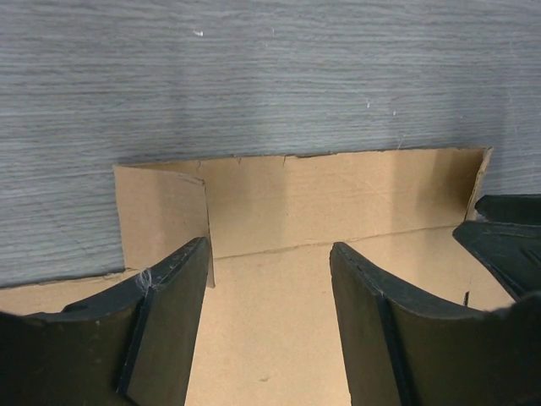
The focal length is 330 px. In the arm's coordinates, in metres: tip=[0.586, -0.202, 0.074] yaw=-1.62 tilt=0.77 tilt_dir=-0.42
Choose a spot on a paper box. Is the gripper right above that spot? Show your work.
Paper box: pixel (273, 213)
Spot straight below the gripper: (238, 218)
Gap right in the image ≈ 0.021 m
Gap up in the image ≈ 0.002 m
Image right, in the arm's axes = (cos(yaw), sin(yaw)) = (cos(-1.62), sin(-1.62)) = (-0.049, -0.999)
Image up, in the arm's axes = (-sin(yaw), cos(yaw)) = (0.999, -0.049)
Move = gap right · image right + gap up · image up = 0.021 · (-0.049, -0.999) + 0.002 · (0.999, -0.049) = (0.001, -0.021) m
New position = tip + move = (0.586, -0.202) + (0.001, -0.021) = (0.587, -0.223) m
Length of the move = √(0.001² + (-0.021)²) = 0.021 m
Lined up (within 0.02 m)? 0.021 ≥ 0.02, so no
